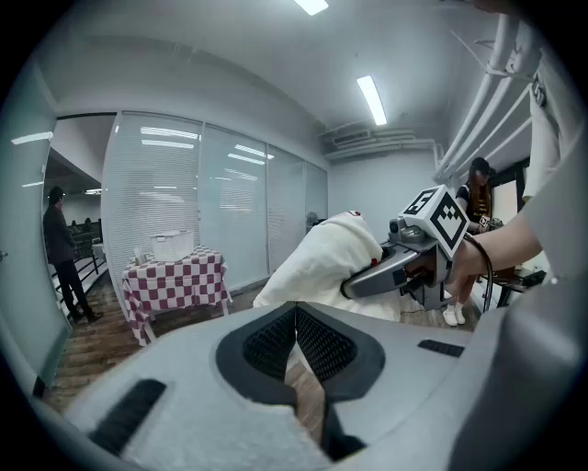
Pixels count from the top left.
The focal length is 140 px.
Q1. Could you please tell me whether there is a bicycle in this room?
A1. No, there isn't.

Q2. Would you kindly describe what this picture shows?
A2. A fisheye view of a room shows a gripper in the foreground, another handheld gripper with a patterned marker cube holding white fabric, a table with a checkered cover, glass partitions and people in the background.

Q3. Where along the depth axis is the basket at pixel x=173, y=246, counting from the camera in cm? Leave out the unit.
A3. 83

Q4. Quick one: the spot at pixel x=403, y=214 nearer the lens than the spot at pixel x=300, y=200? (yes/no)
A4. yes

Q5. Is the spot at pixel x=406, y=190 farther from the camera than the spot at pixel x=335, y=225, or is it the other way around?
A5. spot at pixel x=406, y=190

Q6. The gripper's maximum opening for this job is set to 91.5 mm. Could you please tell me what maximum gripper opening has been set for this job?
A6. The maximum gripper opening is set to 91.5 mm.

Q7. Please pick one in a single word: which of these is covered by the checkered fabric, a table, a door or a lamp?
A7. Table

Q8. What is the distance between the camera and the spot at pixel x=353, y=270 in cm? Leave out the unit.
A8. 16

